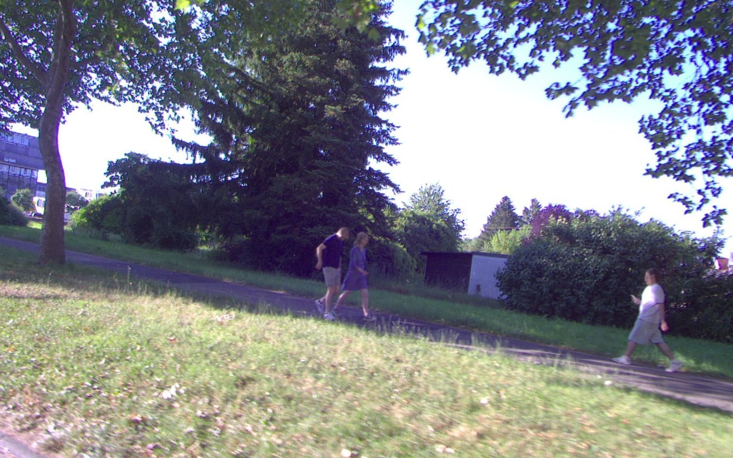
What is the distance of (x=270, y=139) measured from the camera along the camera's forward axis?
82.4 feet

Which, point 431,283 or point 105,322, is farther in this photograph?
point 431,283

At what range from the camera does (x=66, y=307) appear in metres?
7.63

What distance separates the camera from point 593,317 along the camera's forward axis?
17.9 metres

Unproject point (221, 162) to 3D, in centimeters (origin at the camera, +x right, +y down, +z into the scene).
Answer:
(-727, -320, 2499)

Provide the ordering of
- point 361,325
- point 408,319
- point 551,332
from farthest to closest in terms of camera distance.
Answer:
1. point 551,332
2. point 408,319
3. point 361,325

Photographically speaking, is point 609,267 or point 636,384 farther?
point 609,267

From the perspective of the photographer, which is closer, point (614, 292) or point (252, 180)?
point (614, 292)

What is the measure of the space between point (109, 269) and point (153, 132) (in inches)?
184

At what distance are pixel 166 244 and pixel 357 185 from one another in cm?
1868

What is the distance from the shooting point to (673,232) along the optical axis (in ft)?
64.9

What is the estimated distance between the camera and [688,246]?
18.6 m

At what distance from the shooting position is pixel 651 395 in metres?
5.91

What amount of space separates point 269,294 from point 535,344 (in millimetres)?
6880

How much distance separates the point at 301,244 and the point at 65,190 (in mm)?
12724

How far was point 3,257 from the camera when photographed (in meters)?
13.4

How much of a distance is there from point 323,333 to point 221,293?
5.13 metres

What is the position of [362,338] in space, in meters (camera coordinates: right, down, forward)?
(-0.06, 1.65, 7.61)

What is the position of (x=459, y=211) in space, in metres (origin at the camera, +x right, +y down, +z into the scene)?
(9.88, -1.78, 52.36)

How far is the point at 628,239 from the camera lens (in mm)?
18438

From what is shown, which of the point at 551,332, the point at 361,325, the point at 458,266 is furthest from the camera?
the point at 458,266

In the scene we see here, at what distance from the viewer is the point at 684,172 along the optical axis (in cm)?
934

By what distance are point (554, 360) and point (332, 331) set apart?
383 centimetres
